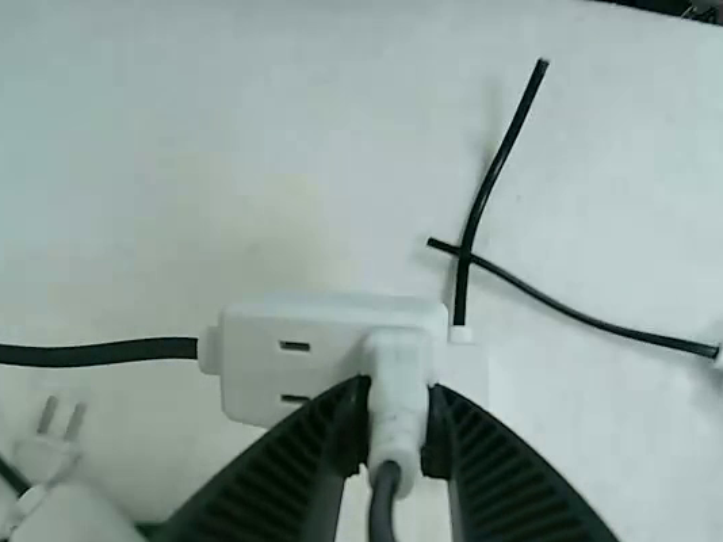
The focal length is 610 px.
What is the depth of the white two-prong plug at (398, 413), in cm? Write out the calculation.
True span ≈ 1.2 cm
Edges: (368, 413), (428, 413)
Apparent span = 428 - 368 = 60 px
Depth = focal length × true span / apparent span = 610 × 1.2 / 60 = 12.2 cm
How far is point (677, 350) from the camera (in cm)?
25.8
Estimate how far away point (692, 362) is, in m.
0.256
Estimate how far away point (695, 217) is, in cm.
27.6
